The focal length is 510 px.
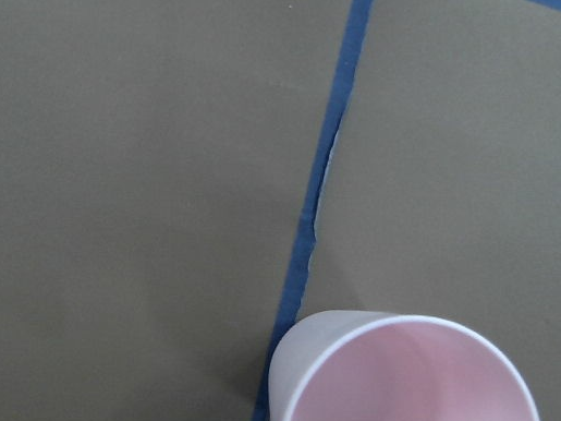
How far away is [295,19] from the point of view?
234 millimetres

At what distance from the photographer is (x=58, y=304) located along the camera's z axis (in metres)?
0.210

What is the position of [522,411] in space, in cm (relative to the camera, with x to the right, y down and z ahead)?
(7.6, 6.3, 16.4)

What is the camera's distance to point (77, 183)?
21.4 centimetres

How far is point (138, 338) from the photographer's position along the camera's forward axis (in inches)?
8.46

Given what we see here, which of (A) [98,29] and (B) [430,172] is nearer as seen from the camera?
(A) [98,29]

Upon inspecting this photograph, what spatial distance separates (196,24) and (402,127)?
10.6cm

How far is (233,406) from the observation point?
0.721 ft

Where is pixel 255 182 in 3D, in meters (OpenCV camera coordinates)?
(-0.011, -0.012, 0.227)

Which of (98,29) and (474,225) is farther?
(474,225)

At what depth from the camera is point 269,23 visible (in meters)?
0.232

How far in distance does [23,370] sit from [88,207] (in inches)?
2.83

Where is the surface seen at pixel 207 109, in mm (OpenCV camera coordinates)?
(-33, -45, 225)

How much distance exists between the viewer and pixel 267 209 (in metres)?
0.227

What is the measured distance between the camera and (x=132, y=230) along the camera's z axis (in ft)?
0.711

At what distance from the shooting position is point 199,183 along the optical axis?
22.2 centimetres

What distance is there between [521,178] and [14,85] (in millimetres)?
236

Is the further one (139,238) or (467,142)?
(467,142)

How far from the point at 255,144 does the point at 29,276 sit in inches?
4.39

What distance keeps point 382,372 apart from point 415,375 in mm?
14

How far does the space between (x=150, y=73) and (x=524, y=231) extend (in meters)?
0.189
